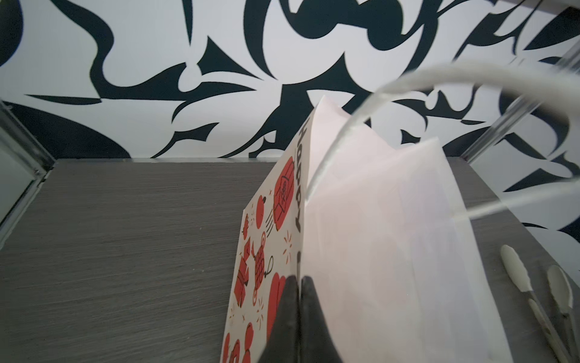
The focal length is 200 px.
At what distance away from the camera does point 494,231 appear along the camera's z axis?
525 millimetres

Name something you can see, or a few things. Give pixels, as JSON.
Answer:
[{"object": "white string handle", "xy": [455, 70]}]

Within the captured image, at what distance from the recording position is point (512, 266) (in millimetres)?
444

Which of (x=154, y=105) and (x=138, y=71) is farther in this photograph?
(x=154, y=105)

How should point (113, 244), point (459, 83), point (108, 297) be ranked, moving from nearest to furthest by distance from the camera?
point (108, 297) < point (113, 244) < point (459, 83)

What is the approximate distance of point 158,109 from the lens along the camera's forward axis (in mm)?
405

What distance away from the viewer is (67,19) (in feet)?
0.942

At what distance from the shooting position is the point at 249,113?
0.455 metres

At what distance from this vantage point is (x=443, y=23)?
0.400 metres

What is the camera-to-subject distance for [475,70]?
494 mm

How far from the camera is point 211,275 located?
33.7 cm

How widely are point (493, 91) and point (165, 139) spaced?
2.819 ft

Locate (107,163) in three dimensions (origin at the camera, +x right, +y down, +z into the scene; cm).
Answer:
(-39.9, -2.0, 42.4)

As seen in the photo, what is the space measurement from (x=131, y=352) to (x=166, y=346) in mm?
40

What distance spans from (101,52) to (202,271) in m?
0.367

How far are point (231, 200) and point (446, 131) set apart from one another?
667 millimetres

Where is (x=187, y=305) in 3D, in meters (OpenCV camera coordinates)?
(-0.166, 0.186, 0.306)

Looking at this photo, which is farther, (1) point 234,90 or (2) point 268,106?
(2) point 268,106
